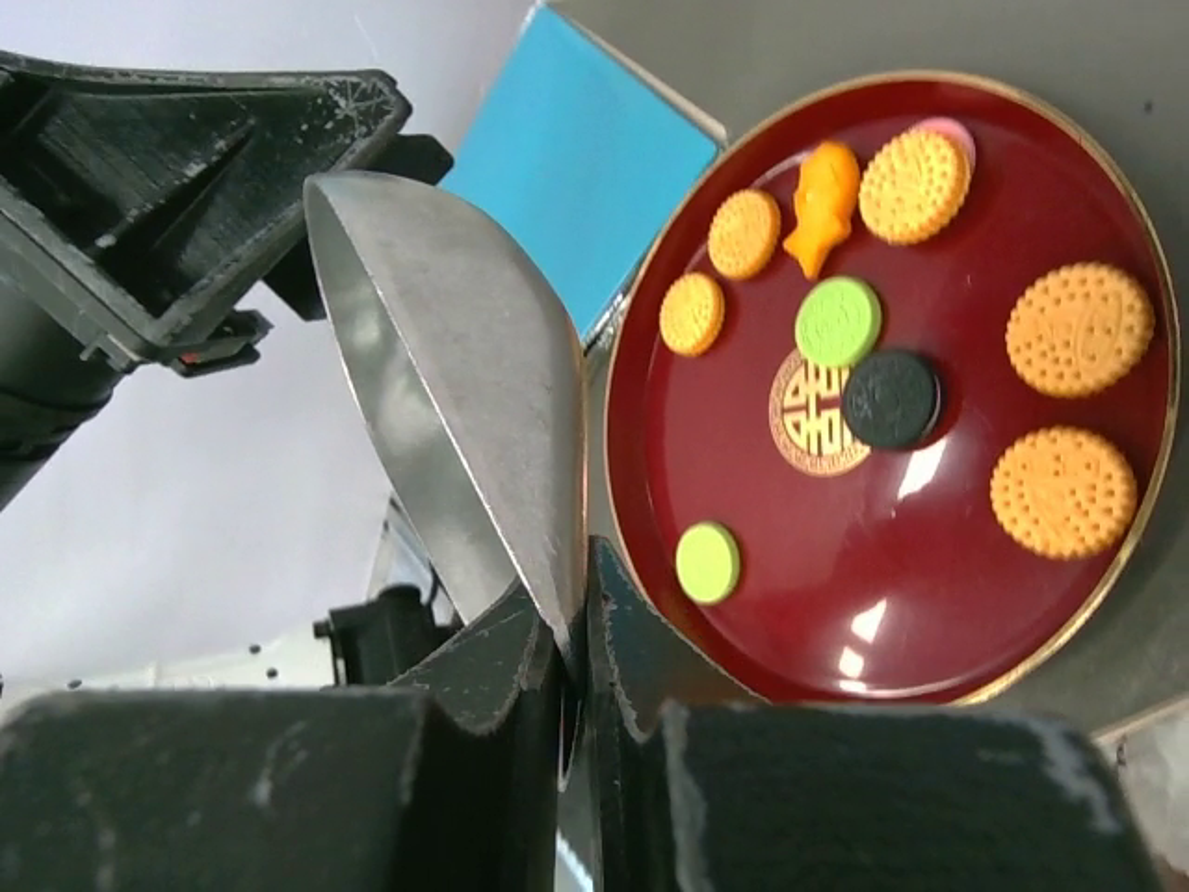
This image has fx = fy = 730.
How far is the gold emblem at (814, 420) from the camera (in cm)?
38.7
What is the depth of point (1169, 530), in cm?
25.1
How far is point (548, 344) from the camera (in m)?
0.122
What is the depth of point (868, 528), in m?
0.338
